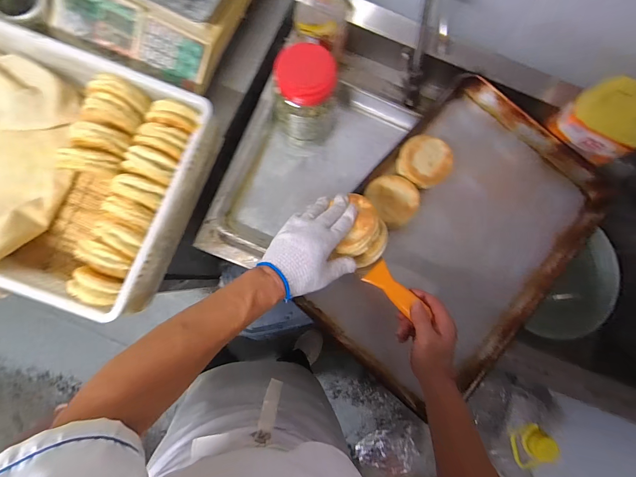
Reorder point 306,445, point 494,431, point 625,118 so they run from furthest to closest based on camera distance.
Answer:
point 494,431
point 625,118
point 306,445

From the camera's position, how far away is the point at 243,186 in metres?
0.70

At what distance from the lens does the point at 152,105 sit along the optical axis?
1.899ft

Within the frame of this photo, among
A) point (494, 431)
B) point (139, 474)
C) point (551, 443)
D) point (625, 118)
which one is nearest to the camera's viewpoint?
point (139, 474)

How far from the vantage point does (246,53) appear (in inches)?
28.83

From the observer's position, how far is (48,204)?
0.61 meters

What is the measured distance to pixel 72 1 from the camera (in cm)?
63.1

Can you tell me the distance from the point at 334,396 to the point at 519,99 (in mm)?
1336

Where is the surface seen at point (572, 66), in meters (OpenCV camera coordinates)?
(0.526, -0.356, 0.648)

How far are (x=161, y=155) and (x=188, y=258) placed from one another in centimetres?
50.4

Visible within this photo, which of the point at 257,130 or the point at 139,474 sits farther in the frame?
the point at 257,130

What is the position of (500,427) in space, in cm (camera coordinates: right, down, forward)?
(77.2, 79.9, 132.8)

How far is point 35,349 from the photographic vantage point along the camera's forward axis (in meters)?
1.38

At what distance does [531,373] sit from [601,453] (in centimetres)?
91.8

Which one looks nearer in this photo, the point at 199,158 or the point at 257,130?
the point at 199,158

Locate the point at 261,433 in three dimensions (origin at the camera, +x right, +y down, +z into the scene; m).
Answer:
(-0.083, 0.286, 0.460)

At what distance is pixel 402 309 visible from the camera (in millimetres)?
515

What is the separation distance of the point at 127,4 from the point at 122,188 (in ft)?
1.25

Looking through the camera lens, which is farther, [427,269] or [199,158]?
[427,269]

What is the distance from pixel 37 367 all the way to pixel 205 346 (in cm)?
156.9

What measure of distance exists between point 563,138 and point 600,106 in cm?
8.1

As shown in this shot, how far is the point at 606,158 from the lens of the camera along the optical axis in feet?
2.04

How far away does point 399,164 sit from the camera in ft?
2.12
